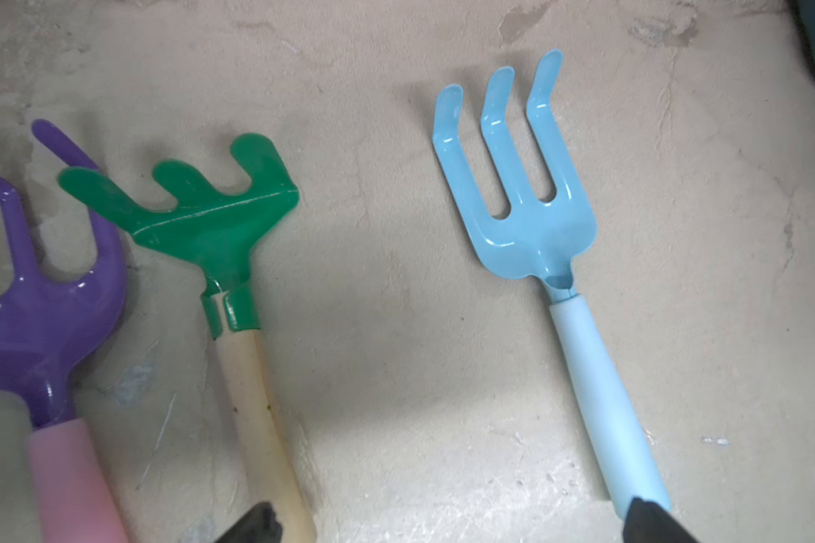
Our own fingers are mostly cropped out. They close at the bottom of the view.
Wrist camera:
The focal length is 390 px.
<question>to reach the purple plastic hand rake located at x=12, y=344 the gripper should move how much each direction in its frame
Roughly is fine. Reply in plain English.</question>
<answer>Roughly 0.18 m to the left, 0.01 m up and 0.07 m forward.</answer>
